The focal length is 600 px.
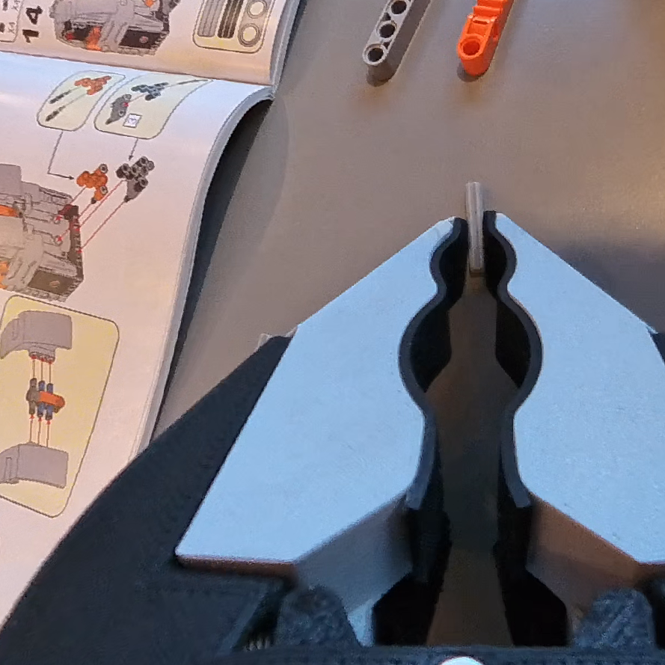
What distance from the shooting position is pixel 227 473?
81mm

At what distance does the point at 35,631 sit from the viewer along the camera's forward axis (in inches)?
2.78

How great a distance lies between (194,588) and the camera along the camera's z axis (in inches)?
2.77

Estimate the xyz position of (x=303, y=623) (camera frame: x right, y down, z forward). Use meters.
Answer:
(-0.001, 0.028, 0.064)

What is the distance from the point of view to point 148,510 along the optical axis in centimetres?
7.9

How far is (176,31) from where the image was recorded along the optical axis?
19.5cm

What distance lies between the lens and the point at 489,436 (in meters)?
0.139

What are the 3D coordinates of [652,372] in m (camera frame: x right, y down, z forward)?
(0.047, 0.006, 0.080)

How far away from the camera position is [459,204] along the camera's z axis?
15.3cm

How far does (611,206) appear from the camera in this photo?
13.5 centimetres

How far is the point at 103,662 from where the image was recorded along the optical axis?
0.066 metres
